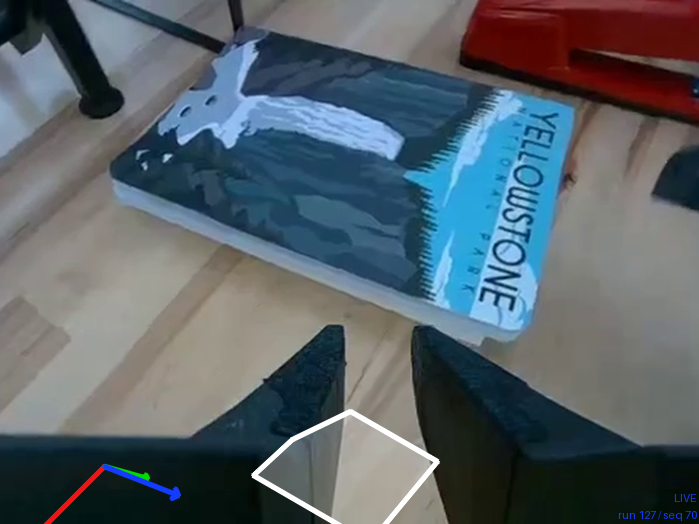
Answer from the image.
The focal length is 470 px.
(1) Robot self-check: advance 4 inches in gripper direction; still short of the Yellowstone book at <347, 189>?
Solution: Yes.
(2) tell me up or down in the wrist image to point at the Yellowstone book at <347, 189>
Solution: The answer is up.
